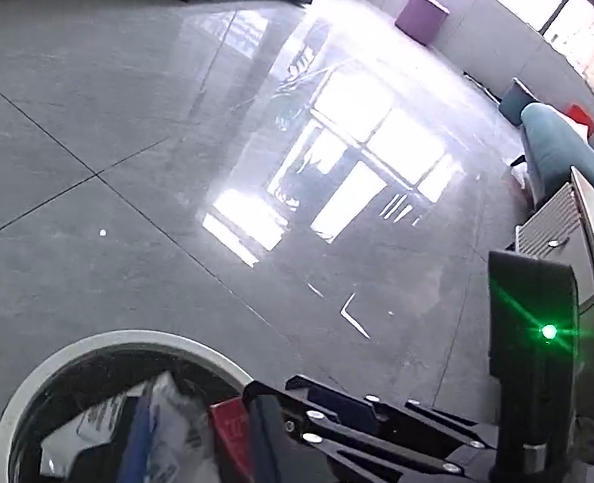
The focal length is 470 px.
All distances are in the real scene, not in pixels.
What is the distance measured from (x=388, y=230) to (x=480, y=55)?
290.4 centimetres

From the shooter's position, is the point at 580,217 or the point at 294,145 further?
the point at 294,145

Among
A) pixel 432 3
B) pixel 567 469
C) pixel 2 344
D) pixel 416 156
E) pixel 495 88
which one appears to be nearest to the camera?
pixel 567 469

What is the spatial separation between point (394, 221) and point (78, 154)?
32.95 inches

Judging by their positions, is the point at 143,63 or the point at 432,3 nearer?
the point at 143,63

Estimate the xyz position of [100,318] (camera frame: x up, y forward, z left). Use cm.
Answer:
(-11.4, 64.2, 29.2)

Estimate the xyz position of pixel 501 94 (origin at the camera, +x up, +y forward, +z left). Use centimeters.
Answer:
(121.5, 345.1, -172.7)

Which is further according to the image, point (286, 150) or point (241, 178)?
point (286, 150)

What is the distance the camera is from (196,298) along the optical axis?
30.06 inches

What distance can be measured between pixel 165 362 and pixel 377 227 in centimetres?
89.6

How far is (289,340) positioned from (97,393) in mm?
469

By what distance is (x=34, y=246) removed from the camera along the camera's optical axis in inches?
25.88

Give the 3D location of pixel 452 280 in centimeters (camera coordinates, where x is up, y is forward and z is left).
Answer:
(-10.1, 126.4, -44.4)

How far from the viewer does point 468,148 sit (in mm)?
2133

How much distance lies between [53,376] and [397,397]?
707mm

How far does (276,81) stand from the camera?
4.872 feet

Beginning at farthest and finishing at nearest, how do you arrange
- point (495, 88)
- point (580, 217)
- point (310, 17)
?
1. point (495, 88)
2. point (310, 17)
3. point (580, 217)

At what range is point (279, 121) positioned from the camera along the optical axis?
51.68 inches

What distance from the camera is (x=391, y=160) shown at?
5.024 feet

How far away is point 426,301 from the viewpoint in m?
1.13

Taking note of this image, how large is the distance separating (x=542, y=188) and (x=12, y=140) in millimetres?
1677

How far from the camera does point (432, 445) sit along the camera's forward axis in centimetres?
19.5

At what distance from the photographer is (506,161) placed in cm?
245.4
